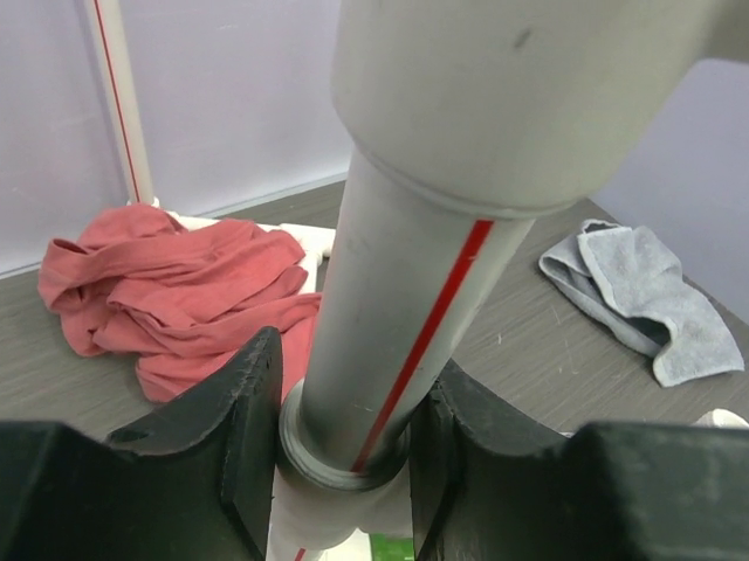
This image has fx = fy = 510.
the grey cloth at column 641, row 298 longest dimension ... 22 centimeters.
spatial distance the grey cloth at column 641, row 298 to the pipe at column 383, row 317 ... 62 centimeters.
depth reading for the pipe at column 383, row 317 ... 8 centimeters.
